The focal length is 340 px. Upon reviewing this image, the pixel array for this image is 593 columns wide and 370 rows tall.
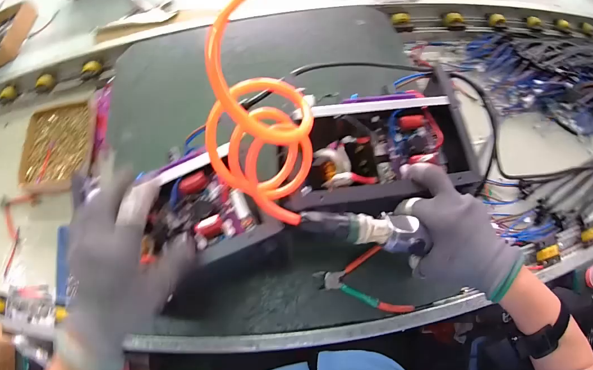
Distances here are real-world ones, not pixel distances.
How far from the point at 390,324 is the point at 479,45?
0.646 metres

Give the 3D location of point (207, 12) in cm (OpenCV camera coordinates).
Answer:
(-18.7, -38.3, 67.4)

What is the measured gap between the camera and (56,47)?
0.661m

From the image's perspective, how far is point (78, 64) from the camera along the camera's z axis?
2.185ft

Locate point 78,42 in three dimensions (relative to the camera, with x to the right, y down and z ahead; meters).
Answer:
(-0.521, -0.346, 0.658)

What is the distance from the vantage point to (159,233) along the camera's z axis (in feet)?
1.277

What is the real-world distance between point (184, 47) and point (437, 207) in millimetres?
571

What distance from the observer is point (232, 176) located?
0.297m

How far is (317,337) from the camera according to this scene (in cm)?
44.8

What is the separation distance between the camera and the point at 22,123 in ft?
2.289

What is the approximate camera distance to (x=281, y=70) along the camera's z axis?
60.7 centimetres

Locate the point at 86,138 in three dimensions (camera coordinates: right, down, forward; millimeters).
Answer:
(-446, -96, 630)

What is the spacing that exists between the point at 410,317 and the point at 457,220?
0.682 feet

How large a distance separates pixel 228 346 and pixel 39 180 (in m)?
0.540

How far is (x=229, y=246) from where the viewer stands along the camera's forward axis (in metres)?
0.345

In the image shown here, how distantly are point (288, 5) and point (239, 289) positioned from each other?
0.572 m

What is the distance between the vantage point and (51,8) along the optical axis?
0.722 metres
